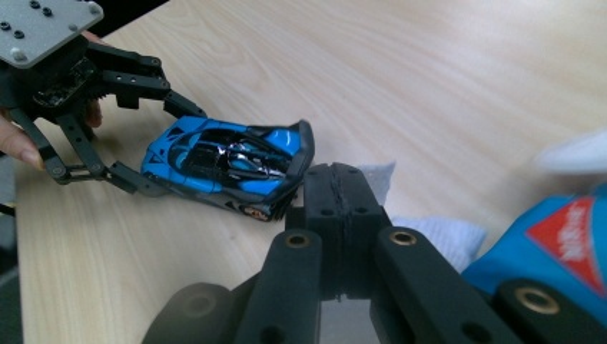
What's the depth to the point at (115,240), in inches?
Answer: 9.4
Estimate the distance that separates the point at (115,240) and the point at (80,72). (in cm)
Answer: 12.7
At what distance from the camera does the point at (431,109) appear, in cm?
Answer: 23.7
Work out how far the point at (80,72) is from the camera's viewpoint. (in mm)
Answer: 225
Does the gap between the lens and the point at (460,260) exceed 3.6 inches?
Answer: Yes
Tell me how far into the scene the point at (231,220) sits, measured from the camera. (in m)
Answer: 0.224
